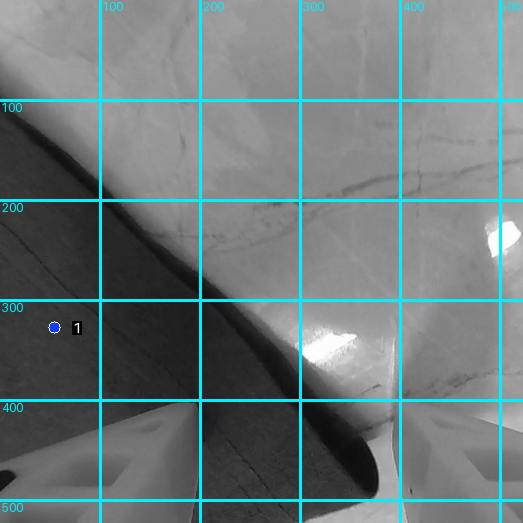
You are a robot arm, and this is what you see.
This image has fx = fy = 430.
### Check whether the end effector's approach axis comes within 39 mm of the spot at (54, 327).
No

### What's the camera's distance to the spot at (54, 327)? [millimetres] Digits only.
92

